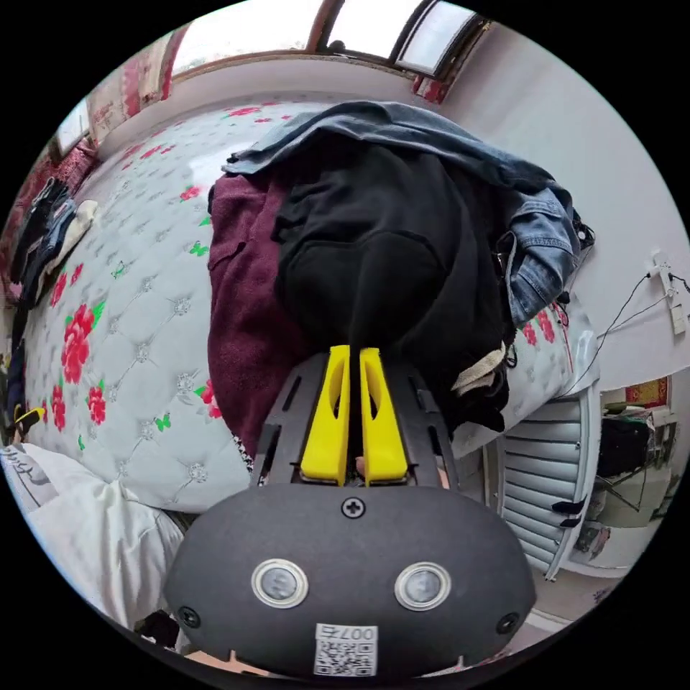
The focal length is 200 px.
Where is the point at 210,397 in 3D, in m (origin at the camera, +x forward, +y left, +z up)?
(0.280, 0.218, -0.073)

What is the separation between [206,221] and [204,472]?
1.673 feet

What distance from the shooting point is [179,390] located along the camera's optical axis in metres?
0.268

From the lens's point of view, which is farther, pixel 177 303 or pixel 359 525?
pixel 177 303

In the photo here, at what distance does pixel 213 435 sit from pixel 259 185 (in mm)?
505

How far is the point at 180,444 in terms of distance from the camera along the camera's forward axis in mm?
250

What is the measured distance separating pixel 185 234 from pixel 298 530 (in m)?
0.541

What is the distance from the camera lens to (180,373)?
274 millimetres

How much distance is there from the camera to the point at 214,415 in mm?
276

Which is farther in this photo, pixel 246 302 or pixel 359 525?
pixel 246 302

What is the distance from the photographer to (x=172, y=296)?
294 mm

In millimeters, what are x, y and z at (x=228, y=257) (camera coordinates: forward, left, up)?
(299, 206, 166)

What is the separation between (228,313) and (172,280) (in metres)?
0.187

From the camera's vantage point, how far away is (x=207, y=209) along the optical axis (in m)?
0.343

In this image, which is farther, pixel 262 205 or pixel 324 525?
pixel 262 205

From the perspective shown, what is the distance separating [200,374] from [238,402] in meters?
0.096

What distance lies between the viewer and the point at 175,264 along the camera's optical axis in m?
0.305

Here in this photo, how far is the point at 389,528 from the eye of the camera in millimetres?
40

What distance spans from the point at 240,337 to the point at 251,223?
231 mm

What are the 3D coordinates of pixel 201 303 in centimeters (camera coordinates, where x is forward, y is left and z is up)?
(30.5, 25.9, 8.7)

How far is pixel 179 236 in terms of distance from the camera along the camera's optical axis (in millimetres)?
317
